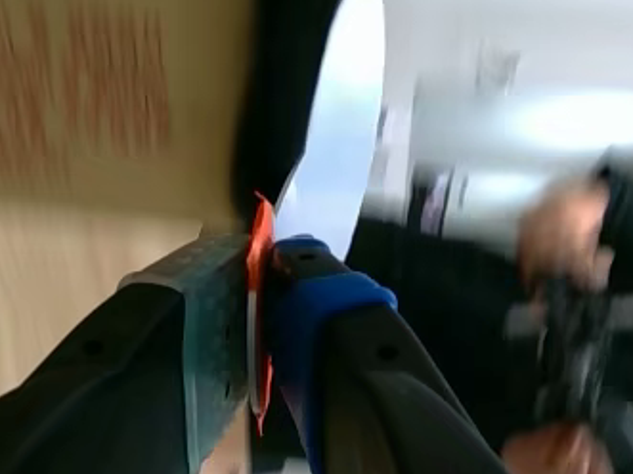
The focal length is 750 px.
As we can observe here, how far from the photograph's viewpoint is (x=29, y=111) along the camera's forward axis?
0.438 ft

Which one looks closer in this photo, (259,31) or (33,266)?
(259,31)

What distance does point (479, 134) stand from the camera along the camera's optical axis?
2.384 m

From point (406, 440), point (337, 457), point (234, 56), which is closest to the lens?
point (406, 440)

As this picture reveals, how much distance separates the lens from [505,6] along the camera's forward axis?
2196mm

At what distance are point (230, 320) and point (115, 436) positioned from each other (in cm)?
3.5

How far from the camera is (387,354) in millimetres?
91

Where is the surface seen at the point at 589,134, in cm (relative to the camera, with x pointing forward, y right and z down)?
(232.3, 85.6, -32.0)

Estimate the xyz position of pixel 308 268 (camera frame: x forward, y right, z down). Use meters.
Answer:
(0.110, -0.001, 0.005)

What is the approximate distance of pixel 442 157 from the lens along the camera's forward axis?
7.923 feet

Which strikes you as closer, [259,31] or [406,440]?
[406,440]

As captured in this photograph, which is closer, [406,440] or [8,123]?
[406,440]

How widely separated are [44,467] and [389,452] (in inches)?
1.26

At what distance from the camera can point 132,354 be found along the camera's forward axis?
8.5cm

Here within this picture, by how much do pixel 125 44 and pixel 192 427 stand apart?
0.201 feet

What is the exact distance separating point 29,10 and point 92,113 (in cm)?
2.0

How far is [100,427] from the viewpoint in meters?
0.077

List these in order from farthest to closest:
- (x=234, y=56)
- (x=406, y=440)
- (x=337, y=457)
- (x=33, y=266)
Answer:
(x=33, y=266)
(x=234, y=56)
(x=337, y=457)
(x=406, y=440)

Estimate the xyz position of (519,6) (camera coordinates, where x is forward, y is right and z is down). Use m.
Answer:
(2.180, 0.594, -0.675)

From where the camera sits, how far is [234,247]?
118 mm

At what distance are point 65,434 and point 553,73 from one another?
94.90 inches

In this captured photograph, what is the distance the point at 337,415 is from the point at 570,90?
94.49 inches

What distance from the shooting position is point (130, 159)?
13.6 centimetres
